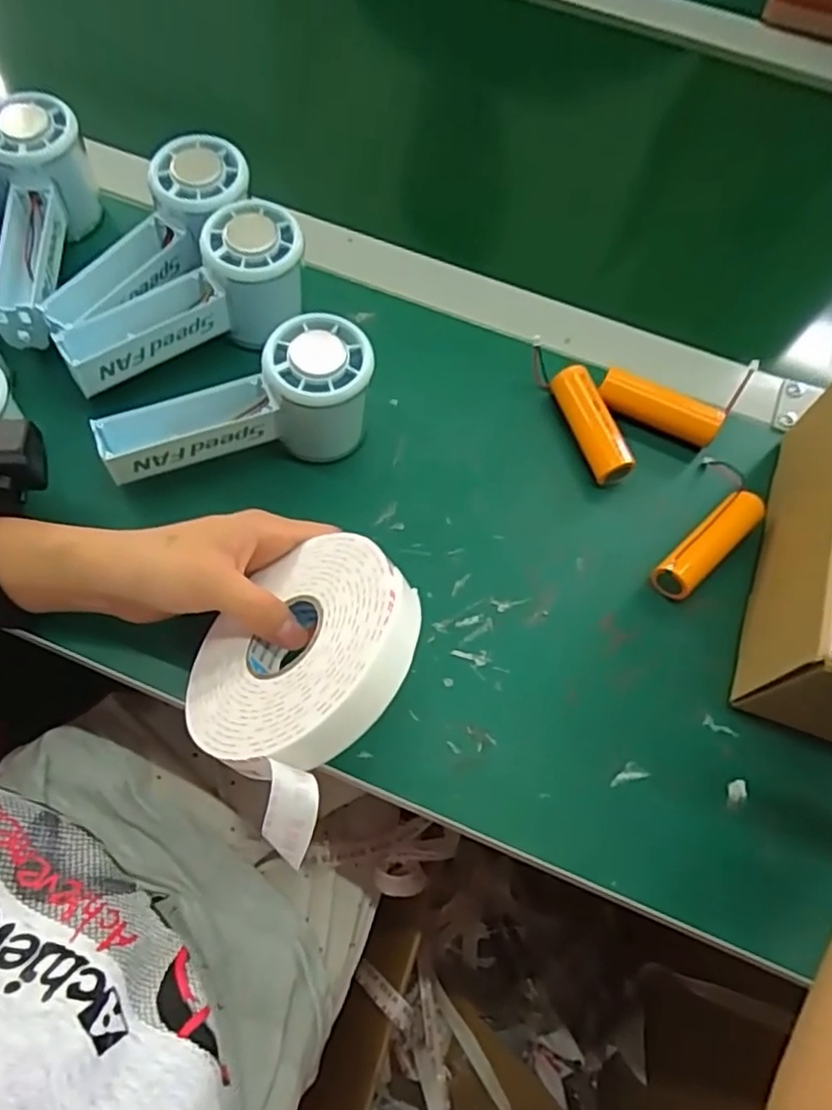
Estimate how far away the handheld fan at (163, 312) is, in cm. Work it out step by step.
Endpoints: (81, 393), (300, 229)
Actual span ≈ 16.2 cm
Apparent span = √((300 − 81)² + (393 − 229)²) = 274 px
Focal length ≈ 670 px
Distance from the camera = focal length × actual span ÷ apparent span = 670 × 16.2 ÷ 274 = 39.6 cm
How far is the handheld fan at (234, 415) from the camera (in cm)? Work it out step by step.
Endpoints: (115, 484), (373, 350)
Actual span ≈ 16.1 cm
Apparent span = √((373 − 115)² + (484 − 350)²) = 291 px
Distance from the camera = focal length × actual span ÷ apparent span = 670 × 16.1 ÷ 291 = 37.1 cm
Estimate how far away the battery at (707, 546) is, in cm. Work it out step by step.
Endpoints: (659, 594), (758, 496)
Actual span ≈ 7.8 cm
Apparent span = √((758 − 659)² + (594 − 496)²) = 139 px
Distance from the camera = focal length × actual span ÷ apparent span = 670 × 7.8 ÷ 139 = 37.6 cm
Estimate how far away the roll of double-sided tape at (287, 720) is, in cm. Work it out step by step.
Endpoints: (404, 578), (261, 834)
Actual span ≈ 12.7 cm
Apparent span = √((404 − 261)² + (834 − 578)²) = 293 px
Distance from the camera = focal length × actual span ÷ apparent span = 670 × 12.7 ÷ 293 = 29.0 cm
